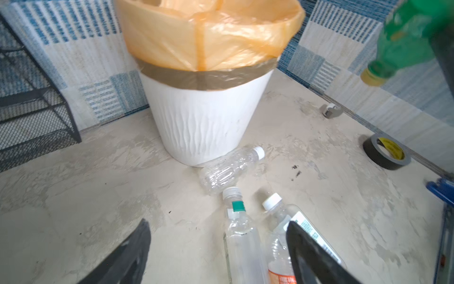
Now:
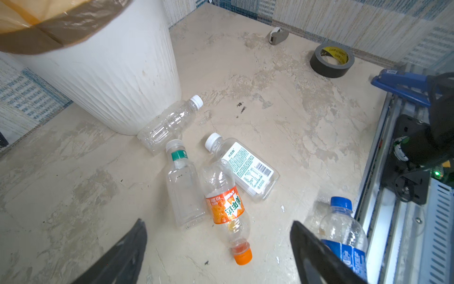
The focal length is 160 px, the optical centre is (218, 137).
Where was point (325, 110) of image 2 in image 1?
[381, 202]
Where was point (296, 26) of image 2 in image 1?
[347, 107]
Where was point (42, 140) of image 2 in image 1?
[98, 141]
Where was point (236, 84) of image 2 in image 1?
[292, 145]
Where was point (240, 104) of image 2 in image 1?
[295, 166]
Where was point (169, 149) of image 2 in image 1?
[230, 196]
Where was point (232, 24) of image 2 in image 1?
[288, 87]
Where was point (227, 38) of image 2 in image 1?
[284, 99]
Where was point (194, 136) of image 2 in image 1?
[248, 187]
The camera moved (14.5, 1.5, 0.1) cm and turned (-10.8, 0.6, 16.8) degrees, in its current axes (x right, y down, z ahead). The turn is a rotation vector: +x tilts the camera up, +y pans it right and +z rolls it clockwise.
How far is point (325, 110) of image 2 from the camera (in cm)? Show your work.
Match in image 1: (381, 202)
Lens distortion: small
Without the rotation = (381, 202) rotated by (10.8, -0.6, -16.8) degrees = (380, 122)
Disparity in x = 380 − 325 = 55 px
Pixels from centre = 380 − 218 = 162 px
Depth = (focal length × move right − pixels from centre × move ahead) / disparity = (160 × 14.5 − 162 × 0.1) / 55 = (2320 − 16.2) / 55 = 2303.8 / 55 = 41.9 cm
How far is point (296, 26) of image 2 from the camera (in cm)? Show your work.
Match in image 1: (347, 107)
Lens distortion: small, but non-square pixels can throw off triangulation
Depth ≈ 59.2 cm
